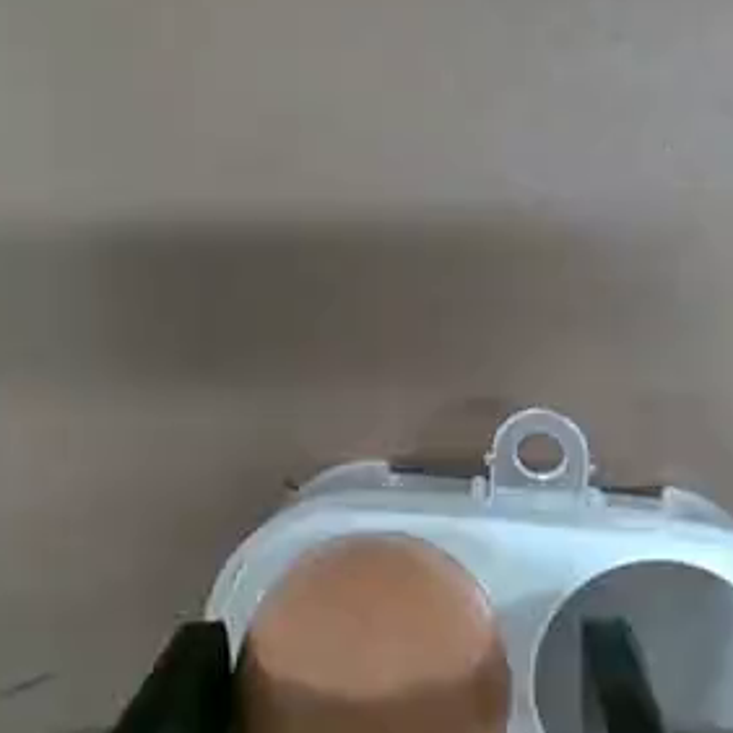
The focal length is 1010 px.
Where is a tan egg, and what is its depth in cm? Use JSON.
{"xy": [375, 677], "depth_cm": 13.7}
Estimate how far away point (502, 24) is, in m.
0.187
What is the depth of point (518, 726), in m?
0.163
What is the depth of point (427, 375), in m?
0.191
